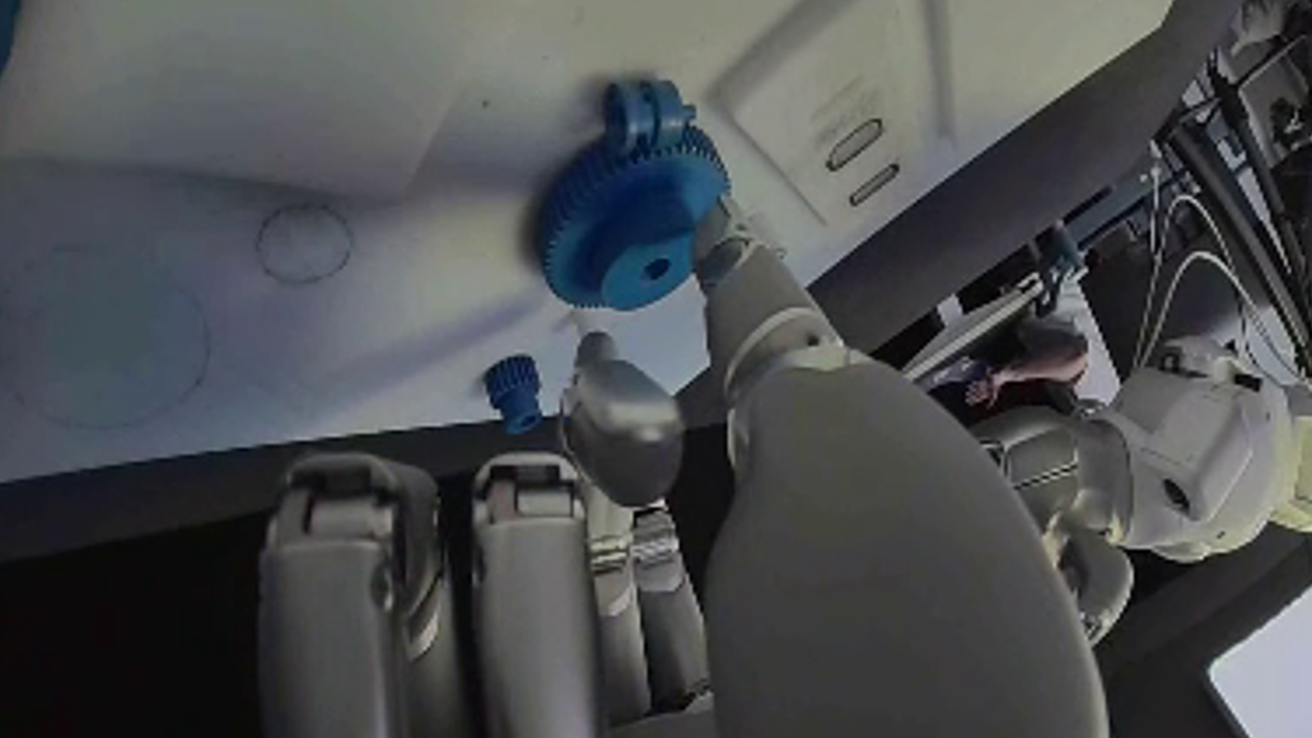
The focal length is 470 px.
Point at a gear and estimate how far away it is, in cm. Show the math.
Location: (624, 225)
Opposite edges: (572, 306), (692, 110)
Apparent size = √((692 - 572)² + (306 - 110)²) = 230 px
True size ≈ 5.7 cm
Depth = focal length × true size / apparent size = 470 × 5.7 / 230 = 11.6 cm
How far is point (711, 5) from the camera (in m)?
0.09
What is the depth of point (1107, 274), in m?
1.14
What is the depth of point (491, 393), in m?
0.17
